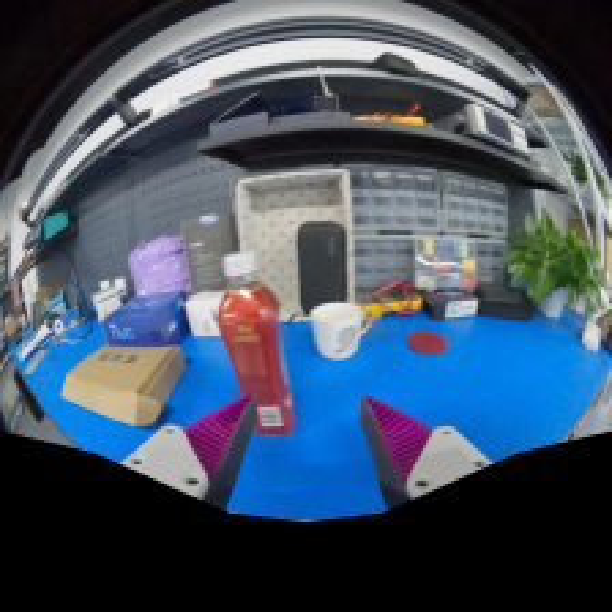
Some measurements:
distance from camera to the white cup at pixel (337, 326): 378 millimetres
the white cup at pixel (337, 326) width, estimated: 85 millimetres
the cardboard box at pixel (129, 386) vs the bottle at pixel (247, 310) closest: the bottle
